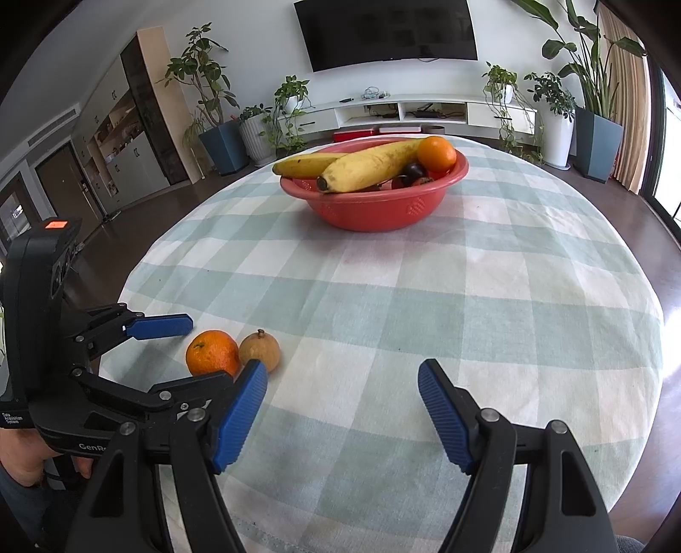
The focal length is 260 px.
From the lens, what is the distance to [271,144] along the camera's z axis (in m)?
1.952

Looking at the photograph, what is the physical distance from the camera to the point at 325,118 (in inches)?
66.27

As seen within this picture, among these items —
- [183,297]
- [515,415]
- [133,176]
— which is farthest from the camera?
[133,176]

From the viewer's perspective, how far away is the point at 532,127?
3.779ft

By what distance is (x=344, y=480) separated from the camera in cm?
10.6

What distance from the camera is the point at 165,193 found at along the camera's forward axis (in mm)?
2701

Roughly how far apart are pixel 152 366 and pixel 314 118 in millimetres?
2093

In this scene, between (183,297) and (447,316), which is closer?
(447,316)

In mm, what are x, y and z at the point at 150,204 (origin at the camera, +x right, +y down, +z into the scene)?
(-2498, -1190, 2598)

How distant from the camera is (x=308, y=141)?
200.6cm

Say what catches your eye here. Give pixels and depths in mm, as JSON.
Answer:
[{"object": "bowl", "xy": [375, 209], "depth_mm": 199}]

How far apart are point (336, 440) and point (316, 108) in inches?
87.16

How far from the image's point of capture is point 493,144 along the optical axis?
154.0 centimetres

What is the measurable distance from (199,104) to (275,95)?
0.892 meters

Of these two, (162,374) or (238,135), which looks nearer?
(162,374)

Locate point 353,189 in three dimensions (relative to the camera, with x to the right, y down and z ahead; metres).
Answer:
(0.009, -0.083, 0.192)

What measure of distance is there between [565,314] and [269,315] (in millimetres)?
225

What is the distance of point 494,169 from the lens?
1.001 ft
